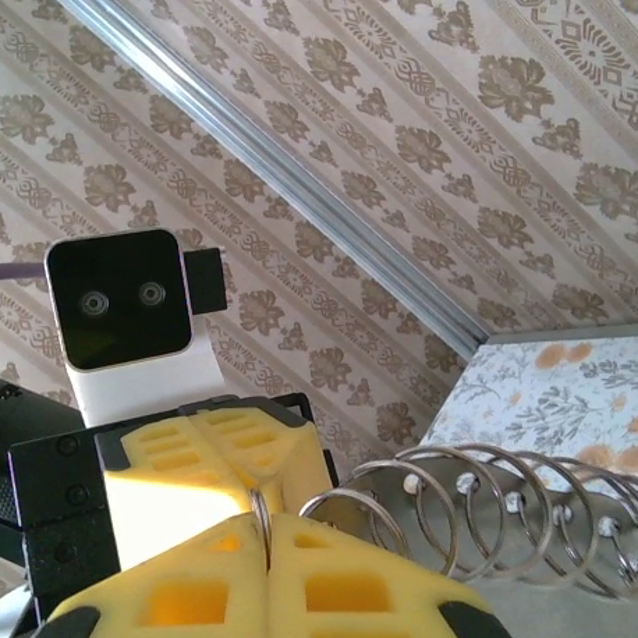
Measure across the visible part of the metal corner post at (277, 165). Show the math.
True size ≈ 5.1 cm
Edge pixels: (265, 180), (289, 152)
Size in the image = √((289 - 265)² + (180 - 152)²) = 37 px
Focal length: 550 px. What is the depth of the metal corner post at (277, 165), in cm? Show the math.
Depth = focal length × true size / size in the image = 550 × 5.1 / 37 = 75.8 cm
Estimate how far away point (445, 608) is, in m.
0.061
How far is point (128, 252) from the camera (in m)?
0.172
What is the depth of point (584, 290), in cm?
63.1
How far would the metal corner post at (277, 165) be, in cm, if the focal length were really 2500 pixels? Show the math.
Depth = focal length × true size / size in the image = 2500 × 5.1 / 37 = 344.6 cm
